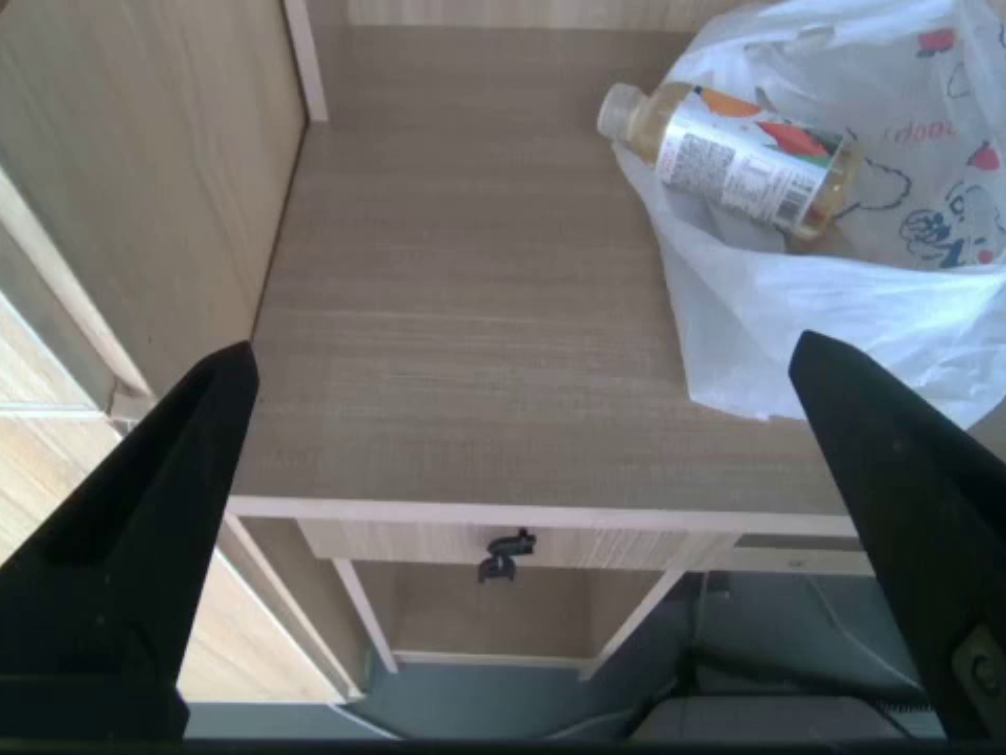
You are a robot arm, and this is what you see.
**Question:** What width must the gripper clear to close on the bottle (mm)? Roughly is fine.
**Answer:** Close to 66 mm.

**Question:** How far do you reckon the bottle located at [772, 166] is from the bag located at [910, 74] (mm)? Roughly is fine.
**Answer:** Somewhere around 127 mm.

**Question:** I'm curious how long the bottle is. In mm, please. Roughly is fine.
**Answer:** I make the bottle about 171 mm.

